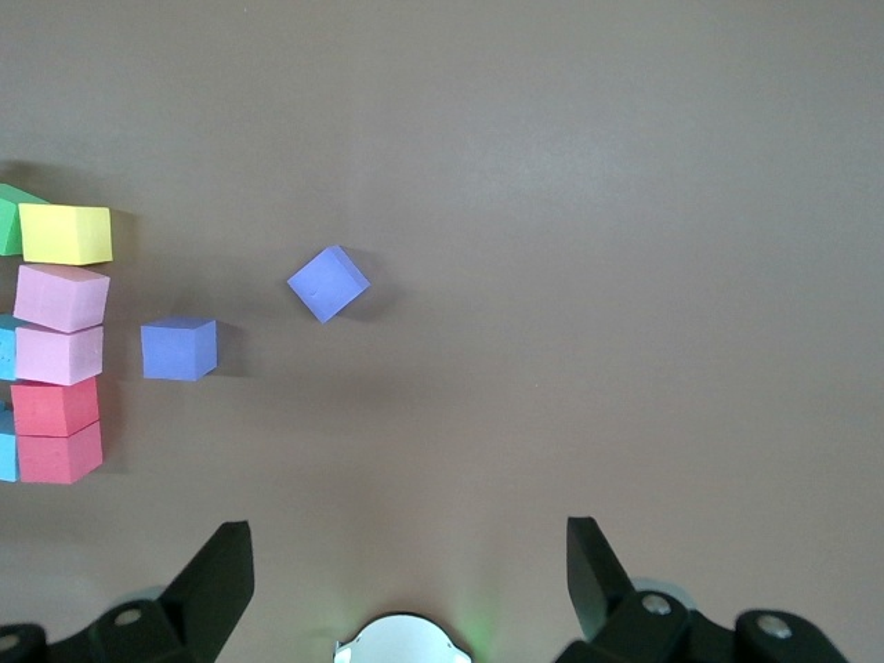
What lateral offset separates the purple cube at pixel (329, 282) from the gripper's fingertips? I need it in m.
Answer: left: 0.110
So how far away from us is the purple cube at pixel (329, 282) in this picture? I need it in m.
Answer: 0.577
As seen by the hand camera, should the hand move up or down to line up on the purple cube at pixel (329, 282)?
Answer: up
